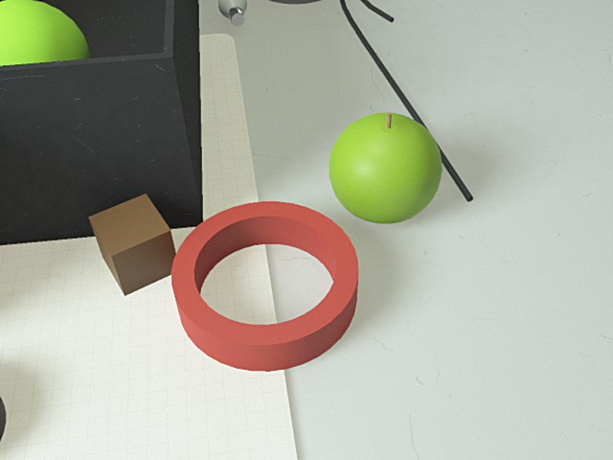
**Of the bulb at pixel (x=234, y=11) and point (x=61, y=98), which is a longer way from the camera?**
The bulb at pixel (x=234, y=11)

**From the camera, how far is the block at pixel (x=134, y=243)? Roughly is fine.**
0.37m

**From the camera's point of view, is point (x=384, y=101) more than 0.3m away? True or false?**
True

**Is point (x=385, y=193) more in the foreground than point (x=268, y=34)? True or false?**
True

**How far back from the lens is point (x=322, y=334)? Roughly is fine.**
0.35m

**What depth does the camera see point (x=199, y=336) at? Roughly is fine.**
0.35m

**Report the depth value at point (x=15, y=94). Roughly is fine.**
0.34m

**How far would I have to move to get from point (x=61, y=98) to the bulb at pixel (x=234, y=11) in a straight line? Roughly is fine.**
0.26m

